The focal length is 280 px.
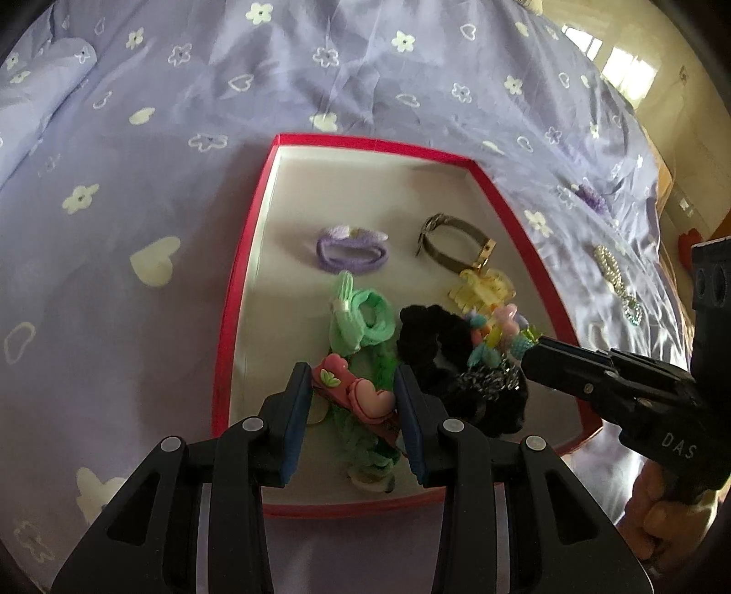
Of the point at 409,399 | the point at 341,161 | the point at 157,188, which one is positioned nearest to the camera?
the point at 409,399

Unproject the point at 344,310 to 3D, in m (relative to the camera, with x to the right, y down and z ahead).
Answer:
(-0.004, 0.005, 0.135)

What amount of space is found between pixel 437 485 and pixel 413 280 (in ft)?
0.45

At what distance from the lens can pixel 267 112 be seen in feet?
0.90

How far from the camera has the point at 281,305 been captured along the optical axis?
0.16 m

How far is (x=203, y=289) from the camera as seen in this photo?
0.15 metres

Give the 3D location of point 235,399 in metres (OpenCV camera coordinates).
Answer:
(-0.053, 0.044, 0.115)

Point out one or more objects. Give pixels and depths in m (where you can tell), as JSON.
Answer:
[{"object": "pink hair clip", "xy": [354, 395], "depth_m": 0.110}, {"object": "purple hair tie", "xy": [352, 251]}, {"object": "green hair tie", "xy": [365, 320]}, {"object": "purple flowered bedsheet", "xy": [182, 137], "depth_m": 0.219}, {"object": "red-rimmed box", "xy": [237, 292], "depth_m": 0.134}, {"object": "black scrunchie", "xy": [434, 347], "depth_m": 0.140}]

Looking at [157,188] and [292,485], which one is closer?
[292,485]

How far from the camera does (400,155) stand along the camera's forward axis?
0.26 meters

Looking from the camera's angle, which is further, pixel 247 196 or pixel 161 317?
pixel 247 196

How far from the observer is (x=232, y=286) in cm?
13.0

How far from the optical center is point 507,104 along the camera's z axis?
39.3 centimetres

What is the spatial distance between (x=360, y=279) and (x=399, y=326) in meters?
0.04

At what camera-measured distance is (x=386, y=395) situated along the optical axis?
11.0 centimetres

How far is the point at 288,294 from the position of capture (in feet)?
0.53

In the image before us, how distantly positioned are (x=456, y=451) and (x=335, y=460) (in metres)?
0.07

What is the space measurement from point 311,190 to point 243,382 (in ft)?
0.54
